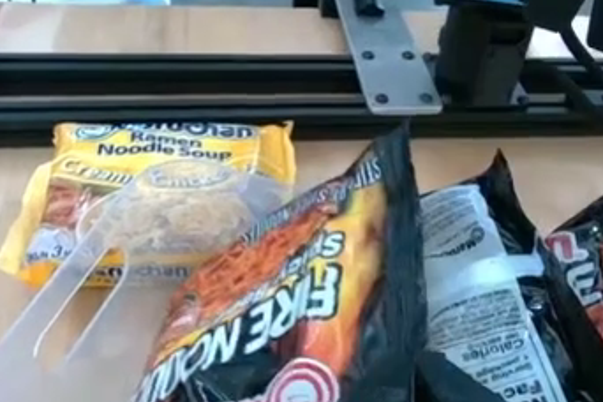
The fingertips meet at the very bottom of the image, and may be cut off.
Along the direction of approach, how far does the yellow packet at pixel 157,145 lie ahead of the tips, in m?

0.219m

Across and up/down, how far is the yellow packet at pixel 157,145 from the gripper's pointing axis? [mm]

left: 123mm / up: 21mm

